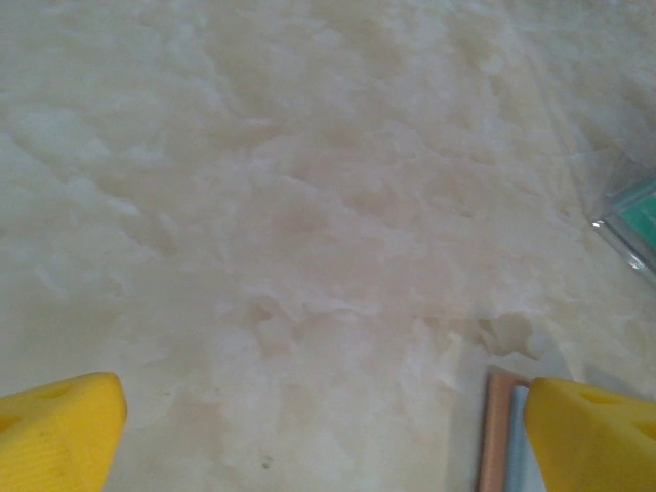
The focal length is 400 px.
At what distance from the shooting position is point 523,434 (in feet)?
0.693

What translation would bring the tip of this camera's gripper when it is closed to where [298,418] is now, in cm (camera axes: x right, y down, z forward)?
(-1.1, 4.5, 9.4)

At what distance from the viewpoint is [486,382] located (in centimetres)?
22.5

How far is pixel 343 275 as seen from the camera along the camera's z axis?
0.711 ft

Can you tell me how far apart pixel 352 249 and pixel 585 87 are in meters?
0.273

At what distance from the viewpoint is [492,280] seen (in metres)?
0.247

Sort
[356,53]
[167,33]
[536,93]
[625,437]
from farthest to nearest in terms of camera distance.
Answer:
[536,93] > [356,53] > [167,33] > [625,437]

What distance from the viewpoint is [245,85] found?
0.233 m

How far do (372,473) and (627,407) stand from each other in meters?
0.144

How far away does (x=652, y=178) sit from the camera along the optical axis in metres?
0.274

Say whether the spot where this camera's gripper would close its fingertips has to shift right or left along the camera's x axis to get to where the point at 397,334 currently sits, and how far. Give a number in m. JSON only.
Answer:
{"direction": "right", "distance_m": 0.040}

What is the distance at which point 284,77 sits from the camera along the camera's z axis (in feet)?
0.796

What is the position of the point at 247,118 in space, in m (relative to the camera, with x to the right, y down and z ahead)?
(-0.041, -0.074, 0.227)

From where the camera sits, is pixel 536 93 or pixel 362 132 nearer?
pixel 362 132

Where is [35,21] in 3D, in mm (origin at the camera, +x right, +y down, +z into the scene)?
(-146, -117, 205)

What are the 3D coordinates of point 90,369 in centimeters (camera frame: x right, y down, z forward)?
(-9.7, 5.0, 16.8)

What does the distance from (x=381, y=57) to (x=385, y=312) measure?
0.567 ft

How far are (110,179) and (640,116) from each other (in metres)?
0.421

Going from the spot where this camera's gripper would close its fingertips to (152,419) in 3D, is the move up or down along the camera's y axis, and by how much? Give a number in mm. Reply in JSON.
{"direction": "down", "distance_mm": 38}

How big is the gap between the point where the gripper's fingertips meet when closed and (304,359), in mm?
106

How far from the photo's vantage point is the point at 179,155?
208mm

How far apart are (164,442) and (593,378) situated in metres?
0.250

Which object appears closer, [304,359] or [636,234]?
[304,359]

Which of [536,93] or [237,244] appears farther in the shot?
[536,93]

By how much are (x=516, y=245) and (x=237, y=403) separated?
0.646ft

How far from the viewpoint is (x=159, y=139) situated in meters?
0.207

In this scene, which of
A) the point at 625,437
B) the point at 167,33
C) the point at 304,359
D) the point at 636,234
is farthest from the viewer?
the point at 636,234
